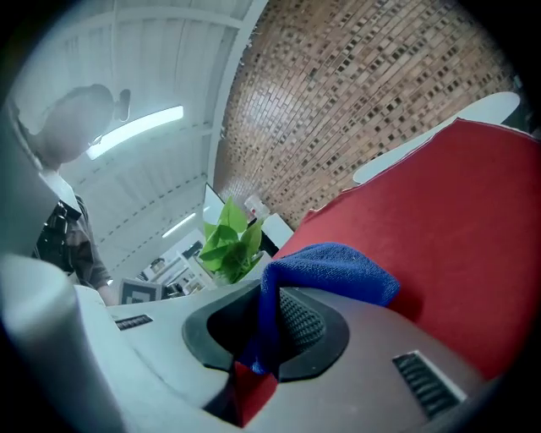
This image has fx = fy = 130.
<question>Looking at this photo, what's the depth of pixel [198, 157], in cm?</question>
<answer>Around 310.3 centimetres</answer>
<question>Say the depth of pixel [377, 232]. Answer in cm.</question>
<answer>Around 19.4 centimetres</answer>
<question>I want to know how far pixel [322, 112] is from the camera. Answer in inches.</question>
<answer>Around 41.9 inches</answer>
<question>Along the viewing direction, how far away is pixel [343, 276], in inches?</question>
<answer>Around 3.6 inches</answer>
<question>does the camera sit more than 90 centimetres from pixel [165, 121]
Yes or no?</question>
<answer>Yes</answer>
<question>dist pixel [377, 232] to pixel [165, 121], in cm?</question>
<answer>Around 238.6 centimetres</answer>
